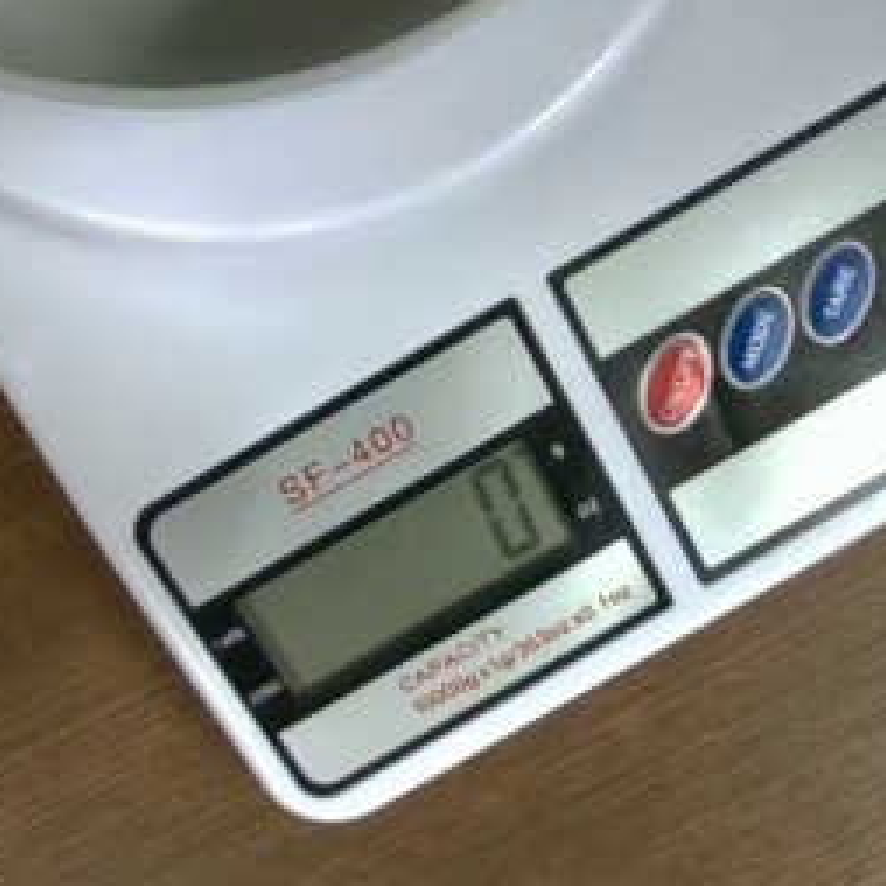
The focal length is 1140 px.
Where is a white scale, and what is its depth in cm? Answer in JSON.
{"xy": [499, 278], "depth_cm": 17.0}
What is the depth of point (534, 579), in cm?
18.3
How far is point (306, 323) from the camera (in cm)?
16.8
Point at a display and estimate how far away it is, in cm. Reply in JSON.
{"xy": [474, 527], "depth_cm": 18.0}
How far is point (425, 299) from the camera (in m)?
0.169
